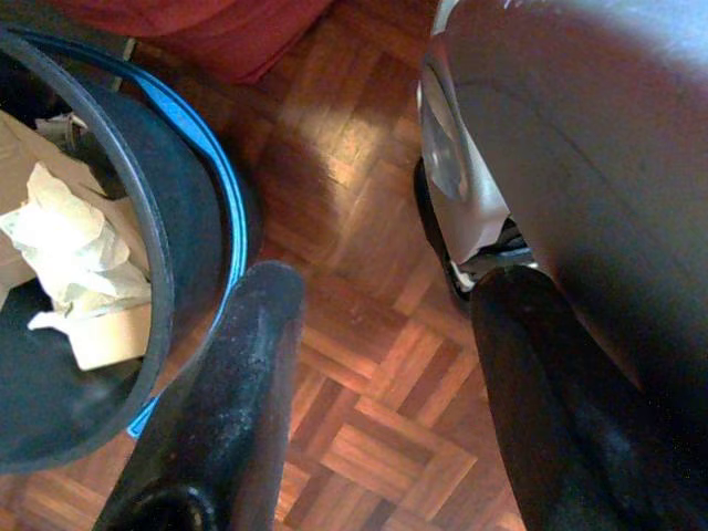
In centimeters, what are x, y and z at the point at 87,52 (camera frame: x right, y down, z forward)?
(-19.8, -16.0, 33.1)

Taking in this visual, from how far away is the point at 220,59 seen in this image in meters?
0.41

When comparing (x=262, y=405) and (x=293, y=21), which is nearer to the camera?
(x=262, y=405)

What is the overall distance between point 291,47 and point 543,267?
0.47m

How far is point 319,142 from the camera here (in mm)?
509

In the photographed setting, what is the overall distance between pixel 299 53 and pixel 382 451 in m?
0.50

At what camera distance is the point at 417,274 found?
20.76 inches

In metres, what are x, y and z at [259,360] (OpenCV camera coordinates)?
(-0.014, 0.014, 0.066)

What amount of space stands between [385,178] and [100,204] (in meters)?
0.29

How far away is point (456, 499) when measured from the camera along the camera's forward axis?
1.938 ft

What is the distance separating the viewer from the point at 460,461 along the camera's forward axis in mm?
577

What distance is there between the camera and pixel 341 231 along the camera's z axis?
0.53 meters

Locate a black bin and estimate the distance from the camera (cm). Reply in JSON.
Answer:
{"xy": [188, 222], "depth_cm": 30.5}

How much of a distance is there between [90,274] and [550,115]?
37.5cm

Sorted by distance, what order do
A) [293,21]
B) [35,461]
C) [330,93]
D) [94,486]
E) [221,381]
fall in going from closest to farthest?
[221,381] → [35,461] → [293,21] → [330,93] → [94,486]

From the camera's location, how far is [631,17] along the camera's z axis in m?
0.07

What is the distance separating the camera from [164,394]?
64mm

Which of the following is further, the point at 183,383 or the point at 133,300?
the point at 133,300
